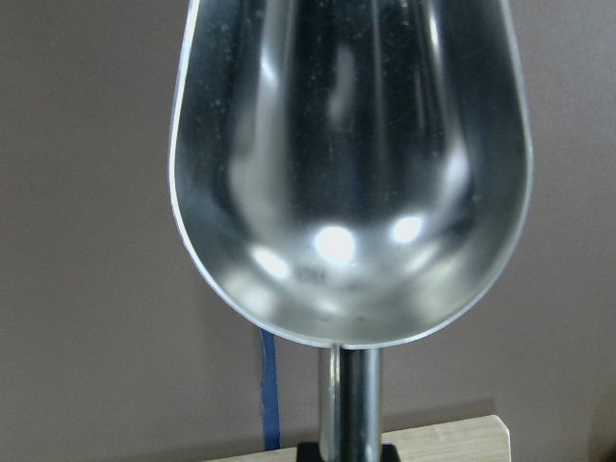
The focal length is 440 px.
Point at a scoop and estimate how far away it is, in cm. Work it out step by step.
Pixel: (349, 166)
Endpoints: (179, 230), (520, 230)
Size in the image = 520 - 179 = 341 px
Real size ≈ 10.8 cm
Distance from the camera = focal length · real size / size in the image = 440 · 10.8 / 341 = 13.9 cm
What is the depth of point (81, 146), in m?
0.226
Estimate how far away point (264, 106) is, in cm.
14.3
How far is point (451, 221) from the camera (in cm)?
14.4
